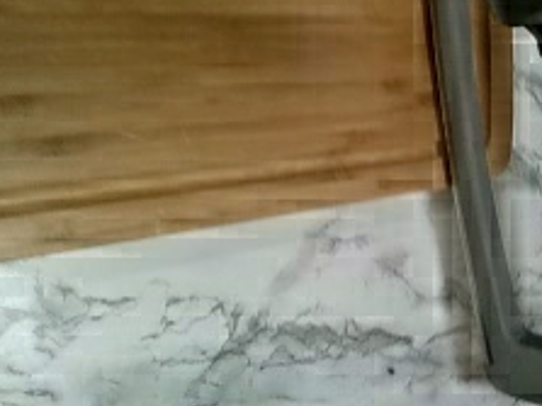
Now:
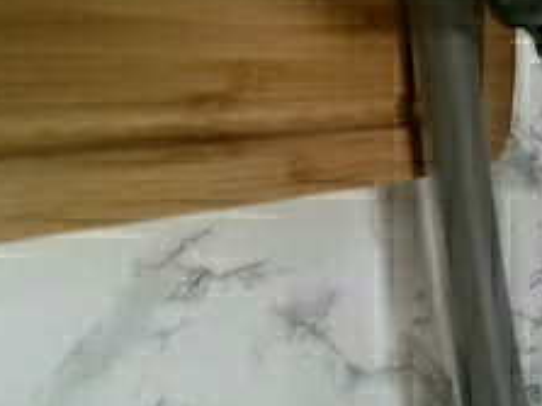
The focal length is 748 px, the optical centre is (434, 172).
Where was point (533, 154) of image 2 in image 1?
[535, 168]
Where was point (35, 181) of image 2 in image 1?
[264, 193]
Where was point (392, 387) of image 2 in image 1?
[443, 307]
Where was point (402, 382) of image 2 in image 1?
[448, 305]
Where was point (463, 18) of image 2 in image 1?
[470, 96]
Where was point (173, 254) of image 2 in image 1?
[322, 229]
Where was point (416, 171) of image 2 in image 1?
[450, 182]
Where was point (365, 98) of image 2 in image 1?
[419, 144]
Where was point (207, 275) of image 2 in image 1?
[339, 241]
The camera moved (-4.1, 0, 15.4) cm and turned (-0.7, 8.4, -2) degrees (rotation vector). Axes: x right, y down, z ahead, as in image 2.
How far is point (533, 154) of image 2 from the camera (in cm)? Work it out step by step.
Match in image 1: (535, 168)
Lens distortion: small
With the camera's turn undone = (535, 168) rotated by (0.7, -8.4, 2) degrees = (425, 161)
Shift in x = 425 − 533 = -108 px
Pixels from centre = 425 − 434 = -9 px
Depth = (focal length × move right − pixels from centre × move ahead) ÷ shift = (748 × (-4.1) − (-9) × 15.4) ÷ (-108) = (-3066.8 − (-138.6)) ÷ (-108) = -2928.2 ÷ (-108) = 27.1 cm
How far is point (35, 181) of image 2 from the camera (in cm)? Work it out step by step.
Match in image 1: (264, 193)
Lens distortion: small
With the camera's turn undone = (264, 193) rotated by (0.7, -8.4, 2) degrees = (143, 176)
Shift in x = 143 − 35 = 108 px
Pixels from centre = 143 − 434 = -291 px
Depth = (focal length × move right − pixels from centre × move ahead) ÷ shift = (748 × (-4.1) − (-291) × 15.4) ÷ 108 = (-3066.8 − (-4481.4)) ÷ 108 = 1414.6 ÷ 108 = 13.1 cm
